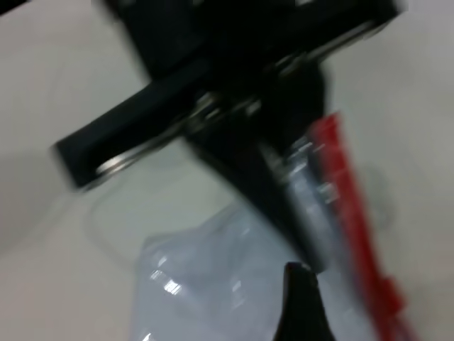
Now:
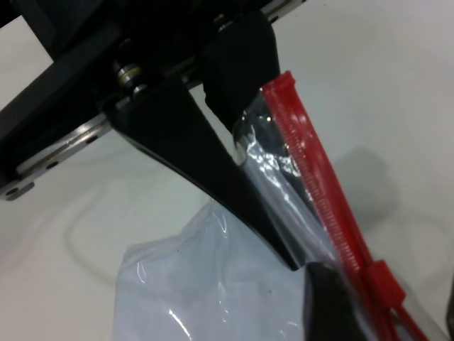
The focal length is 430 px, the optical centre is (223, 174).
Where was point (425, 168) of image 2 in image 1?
[421, 188]
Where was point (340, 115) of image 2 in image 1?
[349, 132]
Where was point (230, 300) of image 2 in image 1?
[243, 290]
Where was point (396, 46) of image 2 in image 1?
[403, 74]
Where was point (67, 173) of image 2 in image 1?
hidden
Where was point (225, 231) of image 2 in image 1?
[240, 228]
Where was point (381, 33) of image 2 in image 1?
[390, 60]
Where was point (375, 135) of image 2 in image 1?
[379, 154]
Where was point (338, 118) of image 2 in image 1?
[347, 135]
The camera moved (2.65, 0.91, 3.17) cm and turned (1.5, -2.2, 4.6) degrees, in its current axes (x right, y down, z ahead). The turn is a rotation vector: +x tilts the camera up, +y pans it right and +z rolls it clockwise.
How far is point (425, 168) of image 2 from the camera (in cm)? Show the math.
In image 1: (421, 188)
Lens distortion: small
Without the rotation = (421, 188) rotated by (-1.5, 2.2, -4.6) degrees = (442, 183)
Parallax in x = 442 - 425 = 17 px
Pixels from centre = 442 - 223 = 219 px
Depth = (focal length * move right - pixels from centre * move ahead) / parallax = (430 * 2.65 - 219 * 3.17) / 17 = (1139.5 - 694.23) / 17 = 445.27 / 17 = 26.2 cm
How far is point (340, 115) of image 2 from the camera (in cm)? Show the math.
In image 1: (349, 132)
Lens distortion: small
Without the rotation = (349, 132) rotated by (-1.5, 2.2, -4.6) degrees = (363, 132)
Parallax in x = 363 - 340 = 23 px
Pixels from centre = 363 - 223 = 140 px
Depth = (focal length * move right - pixels from centre * move ahead) / parallax = (430 * 2.65 - 140 * 3.17) / 23 = (1139.5 - 443.8) / 23 = 695.7 / 23 = 30.2 cm
